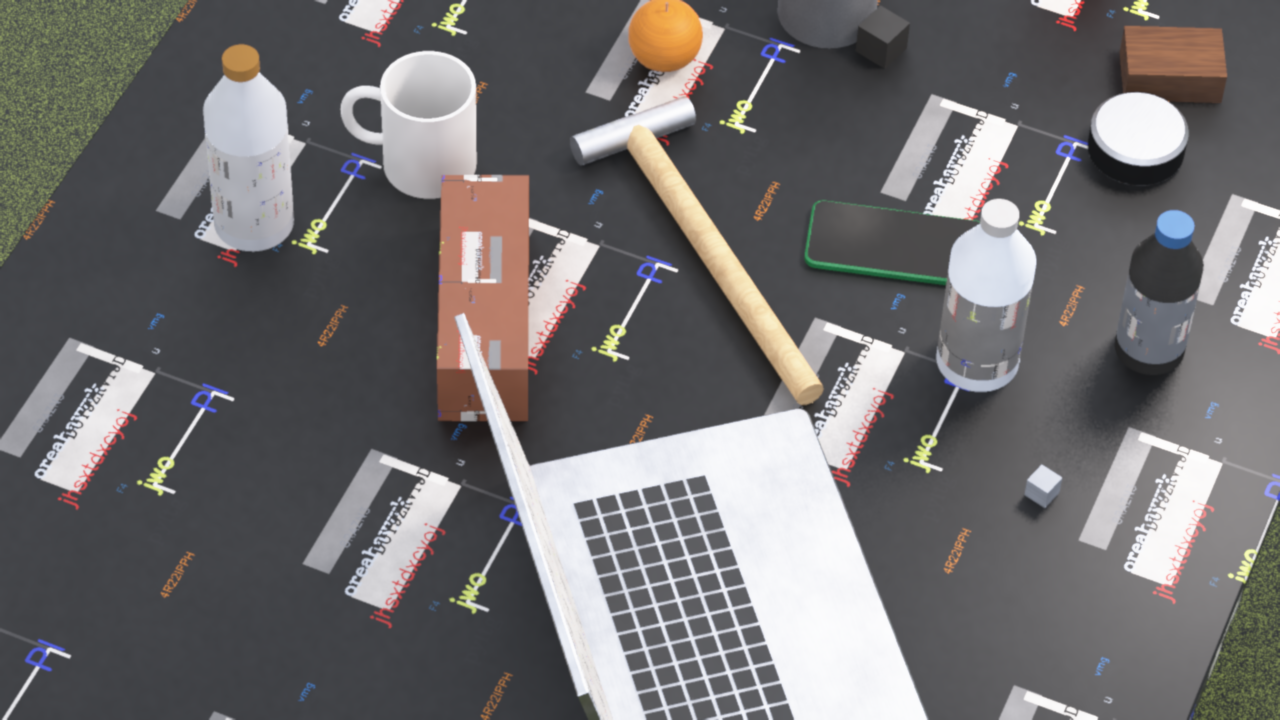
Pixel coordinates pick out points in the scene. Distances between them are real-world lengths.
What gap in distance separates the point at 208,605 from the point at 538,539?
0.353 metres

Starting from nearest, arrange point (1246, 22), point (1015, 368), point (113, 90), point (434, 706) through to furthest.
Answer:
point (434, 706)
point (1015, 368)
point (1246, 22)
point (113, 90)

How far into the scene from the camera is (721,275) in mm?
3214

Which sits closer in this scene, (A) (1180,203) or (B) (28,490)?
(B) (28,490)

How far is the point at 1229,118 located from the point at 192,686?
3.500 ft

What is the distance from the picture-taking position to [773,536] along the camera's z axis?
3.058 m

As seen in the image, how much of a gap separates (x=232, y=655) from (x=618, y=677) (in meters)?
0.304

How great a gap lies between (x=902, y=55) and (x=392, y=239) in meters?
0.500

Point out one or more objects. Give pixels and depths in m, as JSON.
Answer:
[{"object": "mug", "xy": [422, 121], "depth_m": 3.207}, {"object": "laptop", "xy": [706, 574], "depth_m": 3.033}]

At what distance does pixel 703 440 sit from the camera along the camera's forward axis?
311.5cm

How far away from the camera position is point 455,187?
320.0 cm

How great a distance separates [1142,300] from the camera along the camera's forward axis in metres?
3.120

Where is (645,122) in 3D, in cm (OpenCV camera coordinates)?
(0.5, -20.7, 331.2)

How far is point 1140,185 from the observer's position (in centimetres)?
331.0

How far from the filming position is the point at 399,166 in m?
3.264

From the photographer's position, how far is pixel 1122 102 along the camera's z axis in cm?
332.8

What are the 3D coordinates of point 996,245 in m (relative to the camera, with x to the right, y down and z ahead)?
(0.286, -0.092, 3.052)
